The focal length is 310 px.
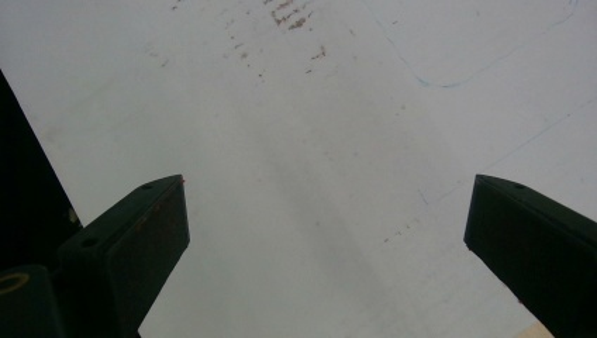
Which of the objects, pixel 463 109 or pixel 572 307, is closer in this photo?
pixel 572 307

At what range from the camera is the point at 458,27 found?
267 millimetres

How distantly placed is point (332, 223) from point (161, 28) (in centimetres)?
22.2

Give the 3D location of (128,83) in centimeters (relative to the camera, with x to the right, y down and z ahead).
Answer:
(-14.4, -7.2, 25.9)

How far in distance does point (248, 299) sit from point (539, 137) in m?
0.277

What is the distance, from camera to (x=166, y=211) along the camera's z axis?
0.081 metres

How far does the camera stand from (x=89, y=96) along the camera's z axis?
0.258 meters

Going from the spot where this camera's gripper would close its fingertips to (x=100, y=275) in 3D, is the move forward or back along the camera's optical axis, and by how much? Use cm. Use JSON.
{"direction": "back", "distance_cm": 5.6}

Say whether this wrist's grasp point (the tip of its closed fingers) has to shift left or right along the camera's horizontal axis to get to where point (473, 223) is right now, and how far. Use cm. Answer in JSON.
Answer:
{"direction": "right", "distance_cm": 4.5}

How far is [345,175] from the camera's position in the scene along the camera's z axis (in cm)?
25.3

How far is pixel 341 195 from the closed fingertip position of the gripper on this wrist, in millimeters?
142

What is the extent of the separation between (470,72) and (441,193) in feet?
0.357

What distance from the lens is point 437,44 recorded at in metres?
0.265

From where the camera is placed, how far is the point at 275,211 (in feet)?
0.818

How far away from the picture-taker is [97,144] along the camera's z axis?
254mm

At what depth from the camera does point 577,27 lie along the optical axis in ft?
0.877

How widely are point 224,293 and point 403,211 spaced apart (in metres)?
0.158

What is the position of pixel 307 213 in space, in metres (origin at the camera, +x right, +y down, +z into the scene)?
(0.008, 0.036, 0.249)

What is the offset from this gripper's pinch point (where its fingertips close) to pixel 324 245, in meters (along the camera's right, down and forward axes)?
(0.012, 0.056, 0.134)

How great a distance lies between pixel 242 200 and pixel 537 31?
0.294m

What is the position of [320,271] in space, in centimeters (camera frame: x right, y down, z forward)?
(1.8, 8.2, 24.5)

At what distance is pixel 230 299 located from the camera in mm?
242

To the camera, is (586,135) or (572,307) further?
(586,135)

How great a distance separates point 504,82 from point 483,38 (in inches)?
1.68

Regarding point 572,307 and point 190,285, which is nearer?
point 572,307
